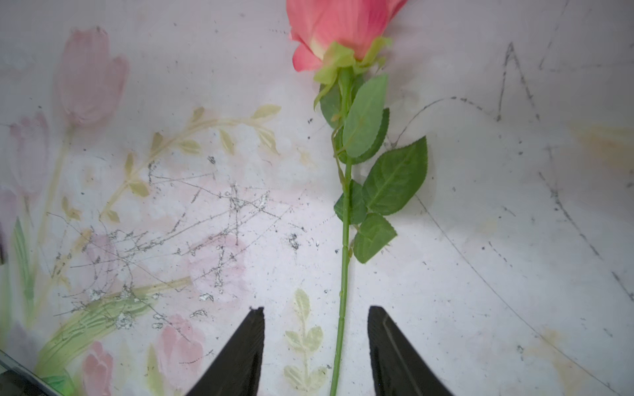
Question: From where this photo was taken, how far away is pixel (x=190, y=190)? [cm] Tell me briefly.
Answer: The z-distance from the camera to pixel (x=190, y=190) is 22.6 centimeters.

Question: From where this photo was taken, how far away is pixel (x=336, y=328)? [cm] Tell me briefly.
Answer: The z-distance from the camera to pixel (x=336, y=328) is 19.0 centimeters.

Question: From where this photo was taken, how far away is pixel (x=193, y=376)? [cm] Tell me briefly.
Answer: The z-distance from the camera to pixel (x=193, y=376) is 23.1 centimeters.

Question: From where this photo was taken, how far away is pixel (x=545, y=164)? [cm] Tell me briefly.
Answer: The z-distance from the camera to pixel (x=545, y=164) is 15.1 centimeters.

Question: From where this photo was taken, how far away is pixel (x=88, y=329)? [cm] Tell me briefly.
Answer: The z-distance from the camera to pixel (x=88, y=329) is 26.9 centimeters.

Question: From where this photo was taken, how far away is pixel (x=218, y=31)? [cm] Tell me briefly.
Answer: The z-distance from the camera to pixel (x=218, y=31) is 21.3 centimeters.

